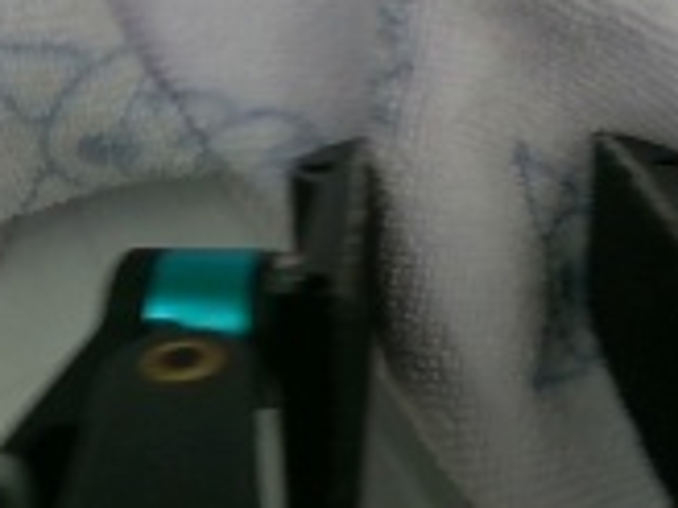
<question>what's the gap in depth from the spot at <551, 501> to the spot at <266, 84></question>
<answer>approx. 2.1cm</answer>
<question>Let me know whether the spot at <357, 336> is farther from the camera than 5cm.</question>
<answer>yep</answer>
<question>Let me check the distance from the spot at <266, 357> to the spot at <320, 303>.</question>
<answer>approx. 0.8cm</answer>
